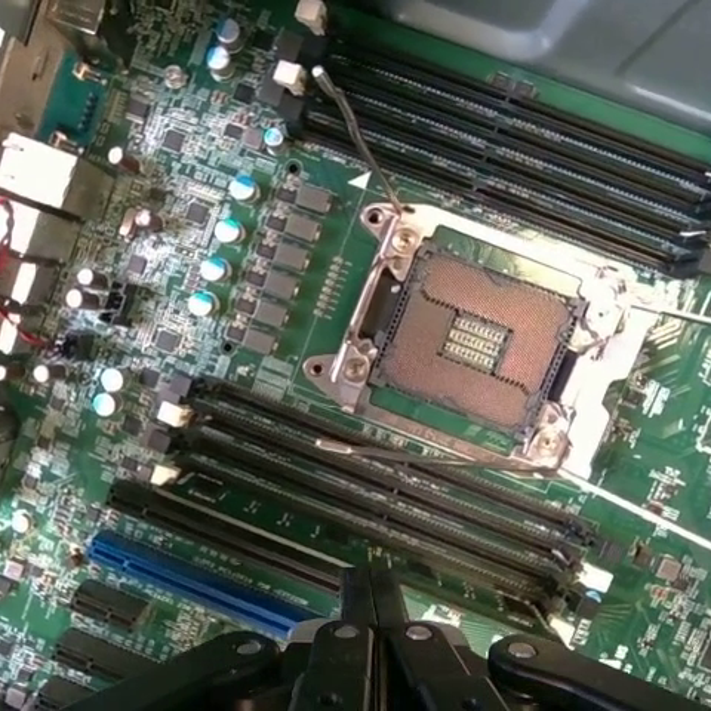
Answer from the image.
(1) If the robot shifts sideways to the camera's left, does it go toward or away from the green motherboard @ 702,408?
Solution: away from
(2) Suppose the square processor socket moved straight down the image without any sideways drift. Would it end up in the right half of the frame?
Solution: yes
